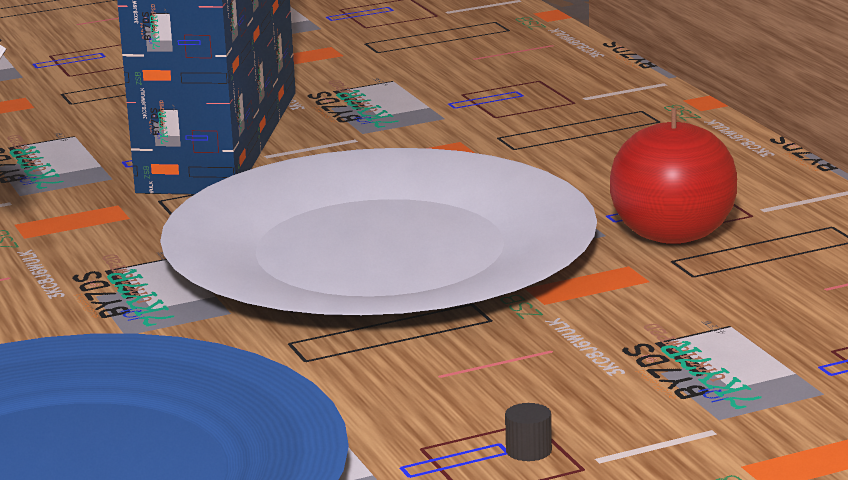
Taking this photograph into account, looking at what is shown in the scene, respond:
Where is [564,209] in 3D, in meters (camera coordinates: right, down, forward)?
(0.073, -0.016, 1.162)

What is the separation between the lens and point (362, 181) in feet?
4.008

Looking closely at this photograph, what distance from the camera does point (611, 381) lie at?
3.304 feet

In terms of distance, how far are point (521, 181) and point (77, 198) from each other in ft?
0.809

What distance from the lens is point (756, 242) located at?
3.765ft

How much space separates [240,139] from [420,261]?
0.534 ft

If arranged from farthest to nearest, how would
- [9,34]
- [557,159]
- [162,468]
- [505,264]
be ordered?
1. [9,34]
2. [557,159]
3. [505,264]
4. [162,468]

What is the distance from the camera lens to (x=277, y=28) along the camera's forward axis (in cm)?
133.2

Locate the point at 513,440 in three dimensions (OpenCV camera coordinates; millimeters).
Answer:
(37, 84, 940)

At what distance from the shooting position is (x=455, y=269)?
1.120 metres

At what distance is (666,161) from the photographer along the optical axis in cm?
111.7

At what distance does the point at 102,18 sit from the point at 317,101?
247 millimetres

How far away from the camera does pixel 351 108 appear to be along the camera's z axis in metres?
1.361

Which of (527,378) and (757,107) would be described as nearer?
(527,378)

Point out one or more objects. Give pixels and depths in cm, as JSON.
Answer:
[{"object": "plate", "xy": [378, 231], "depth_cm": 116.9}]

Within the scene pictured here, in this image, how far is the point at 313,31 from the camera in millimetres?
1508

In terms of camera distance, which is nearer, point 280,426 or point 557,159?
point 280,426

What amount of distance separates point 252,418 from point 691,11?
2.737 ft
